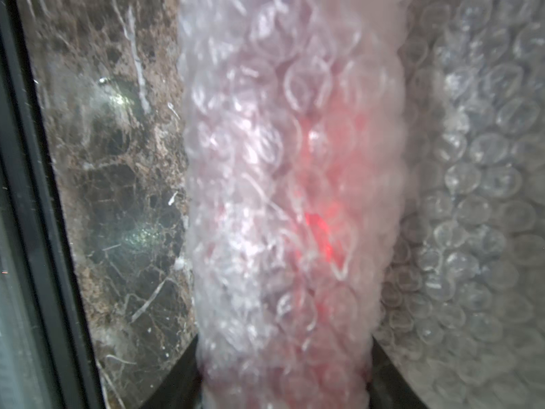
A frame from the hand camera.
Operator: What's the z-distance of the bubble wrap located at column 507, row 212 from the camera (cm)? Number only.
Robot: 7.8
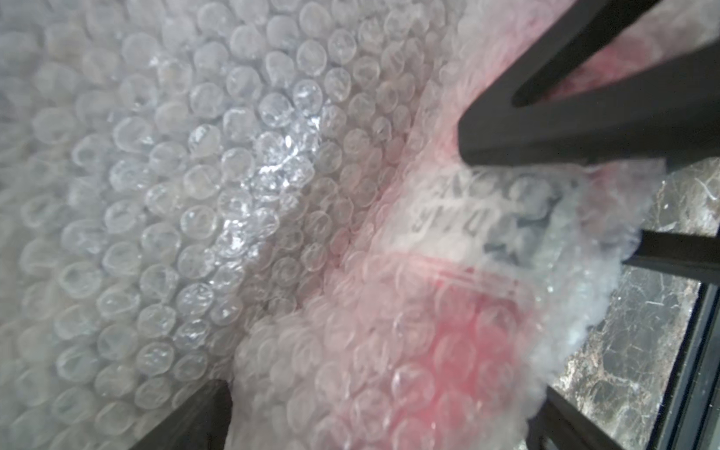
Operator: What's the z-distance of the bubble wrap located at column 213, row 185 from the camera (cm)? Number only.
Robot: 9.5
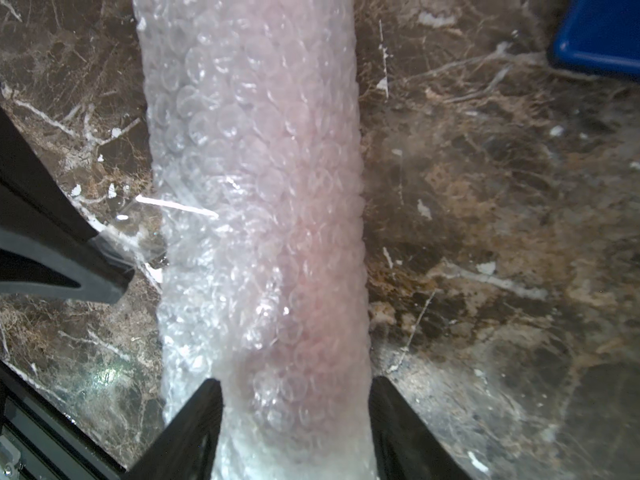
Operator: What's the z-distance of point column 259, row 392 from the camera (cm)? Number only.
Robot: 8.8
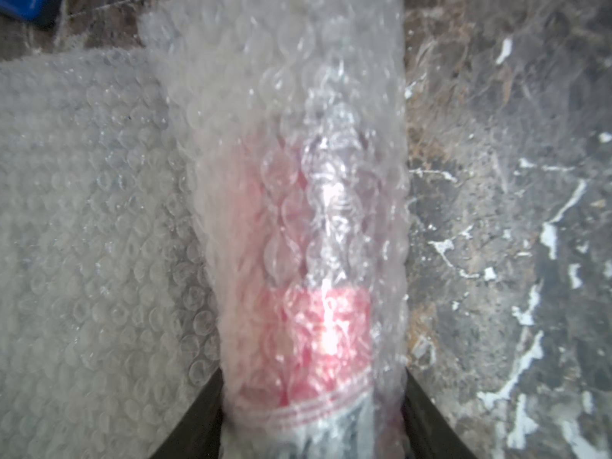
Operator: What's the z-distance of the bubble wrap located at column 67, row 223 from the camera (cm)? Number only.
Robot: 13.6
